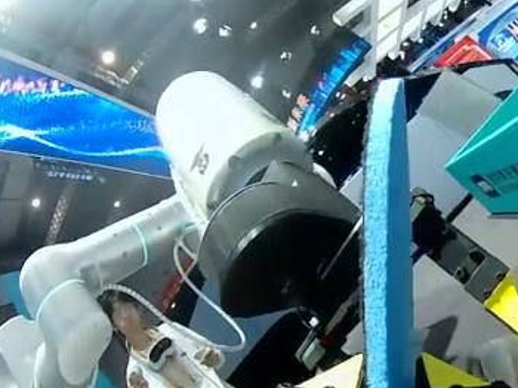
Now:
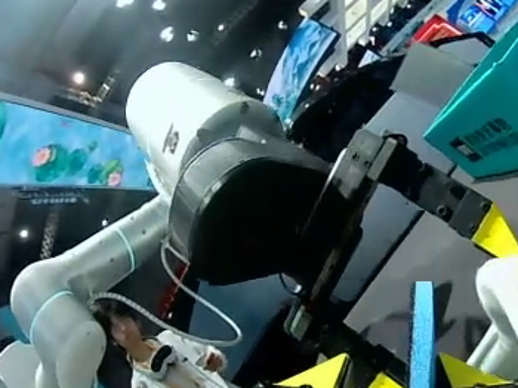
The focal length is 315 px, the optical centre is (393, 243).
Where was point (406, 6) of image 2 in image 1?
[438, 24]
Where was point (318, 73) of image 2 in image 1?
[346, 82]
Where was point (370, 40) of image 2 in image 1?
[400, 55]
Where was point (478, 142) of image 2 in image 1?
[498, 181]
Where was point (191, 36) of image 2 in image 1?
[224, 30]
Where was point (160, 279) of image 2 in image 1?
[167, 267]
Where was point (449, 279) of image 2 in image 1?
[454, 314]
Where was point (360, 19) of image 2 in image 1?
[392, 33]
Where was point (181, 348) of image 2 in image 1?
[180, 342]
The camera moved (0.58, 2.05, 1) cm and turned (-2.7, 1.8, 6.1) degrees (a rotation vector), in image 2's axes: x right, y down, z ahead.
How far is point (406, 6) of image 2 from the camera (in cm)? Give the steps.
Same point in image 1: (438, 24)
Lens distortion: too large to triangulate
Depth by eye ≈ 590.3 cm
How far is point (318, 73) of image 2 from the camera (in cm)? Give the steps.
Same point in image 1: (346, 82)
Lens distortion: too large to triangulate
Depth by eye ≈ 577.6 cm
